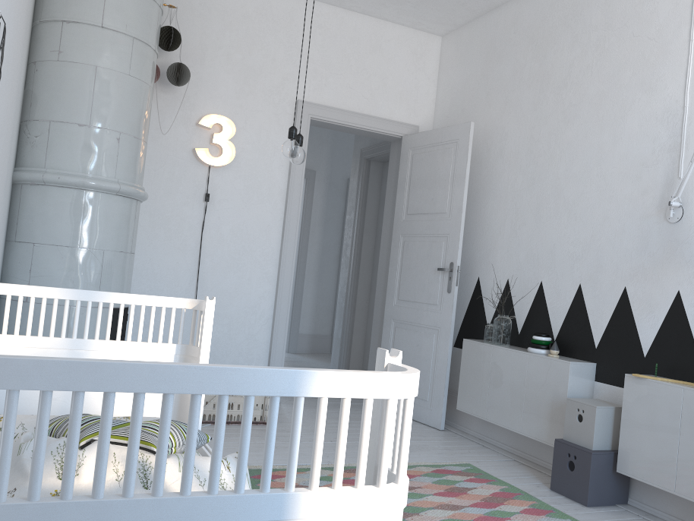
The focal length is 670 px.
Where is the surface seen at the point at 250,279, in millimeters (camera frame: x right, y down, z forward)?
(-681, 136, 4738)

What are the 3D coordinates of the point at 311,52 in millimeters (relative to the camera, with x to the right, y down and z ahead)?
(-257, -1513, 4894)

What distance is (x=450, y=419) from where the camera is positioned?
15.2 feet

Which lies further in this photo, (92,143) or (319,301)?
(319,301)

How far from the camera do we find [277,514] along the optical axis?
31.1 inches

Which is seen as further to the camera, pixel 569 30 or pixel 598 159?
pixel 569 30

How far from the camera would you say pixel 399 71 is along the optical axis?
17.0ft

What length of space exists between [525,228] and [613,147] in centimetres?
78

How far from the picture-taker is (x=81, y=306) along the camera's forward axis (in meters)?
3.66

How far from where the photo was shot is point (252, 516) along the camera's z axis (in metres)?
0.78

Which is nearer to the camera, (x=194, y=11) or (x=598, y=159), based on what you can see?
(x=598, y=159)

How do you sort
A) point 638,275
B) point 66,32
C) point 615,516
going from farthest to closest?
point 66,32 > point 638,275 > point 615,516

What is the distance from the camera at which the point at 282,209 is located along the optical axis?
190 inches

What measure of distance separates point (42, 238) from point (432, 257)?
2479 millimetres

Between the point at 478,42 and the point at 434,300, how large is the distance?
1896 millimetres

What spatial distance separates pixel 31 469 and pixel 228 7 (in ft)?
14.6

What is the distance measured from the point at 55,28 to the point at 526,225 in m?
2.93

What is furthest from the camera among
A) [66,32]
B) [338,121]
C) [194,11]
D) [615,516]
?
[338,121]

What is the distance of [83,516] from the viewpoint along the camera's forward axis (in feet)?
2.31

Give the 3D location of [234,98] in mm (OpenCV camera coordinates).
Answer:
(-782, -1125, 4666)

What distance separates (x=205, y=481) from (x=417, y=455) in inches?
99.7

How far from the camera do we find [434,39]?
5.32m

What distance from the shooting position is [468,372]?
167 inches
